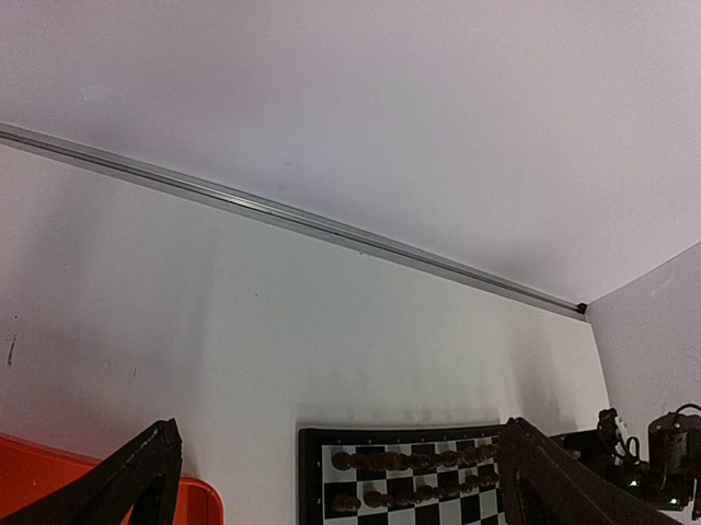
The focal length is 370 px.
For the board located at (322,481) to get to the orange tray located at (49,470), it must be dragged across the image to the left.
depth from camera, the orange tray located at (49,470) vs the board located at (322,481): closer
